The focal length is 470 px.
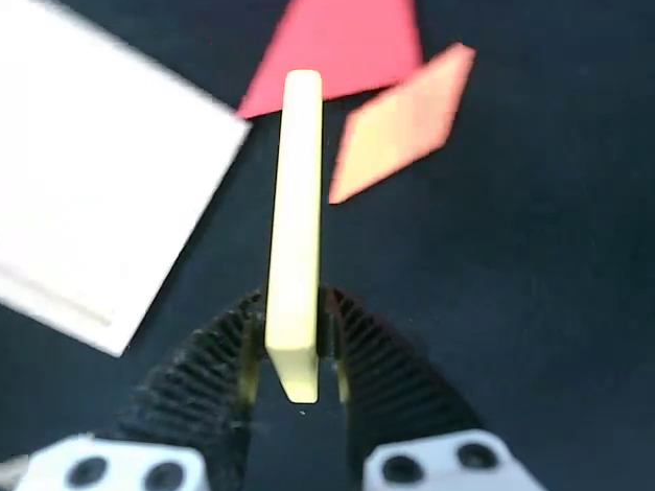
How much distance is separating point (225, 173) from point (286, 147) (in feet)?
0.218

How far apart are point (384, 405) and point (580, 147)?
157mm

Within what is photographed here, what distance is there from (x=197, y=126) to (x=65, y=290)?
9.2 cm

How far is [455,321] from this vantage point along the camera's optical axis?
221mm

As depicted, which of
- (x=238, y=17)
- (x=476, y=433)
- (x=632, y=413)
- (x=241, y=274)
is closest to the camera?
(x=476, y=433)

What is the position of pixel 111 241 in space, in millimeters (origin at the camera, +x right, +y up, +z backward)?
(-90, 2, -196)

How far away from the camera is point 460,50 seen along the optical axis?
0.587ft

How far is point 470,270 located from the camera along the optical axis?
8.36 inches

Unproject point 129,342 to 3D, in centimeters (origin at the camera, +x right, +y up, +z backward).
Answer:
(-9.0, -4.4, -21.5)

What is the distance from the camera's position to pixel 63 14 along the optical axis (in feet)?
0.538

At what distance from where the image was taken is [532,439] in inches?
9.81

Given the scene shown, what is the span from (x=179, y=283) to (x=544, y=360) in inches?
6.92

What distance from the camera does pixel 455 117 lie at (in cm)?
18.8

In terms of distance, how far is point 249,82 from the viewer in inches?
7.04

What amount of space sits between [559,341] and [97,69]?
23.0 centimetres

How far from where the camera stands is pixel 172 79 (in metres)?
0.173

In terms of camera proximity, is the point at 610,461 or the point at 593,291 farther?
the point at 610,461

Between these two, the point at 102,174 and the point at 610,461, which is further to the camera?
the point at 610,461

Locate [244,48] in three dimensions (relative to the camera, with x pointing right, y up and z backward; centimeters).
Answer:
(-3.0, 7.3, -17.4)

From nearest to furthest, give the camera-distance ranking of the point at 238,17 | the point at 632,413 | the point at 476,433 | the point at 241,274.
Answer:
the point at 476,433, the point at 238,17, the point at 241,274, the point at 632,413

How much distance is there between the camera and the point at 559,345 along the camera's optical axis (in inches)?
9.02

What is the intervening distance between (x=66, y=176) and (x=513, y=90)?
0.178 metres

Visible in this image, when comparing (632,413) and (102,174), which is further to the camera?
(632,413)
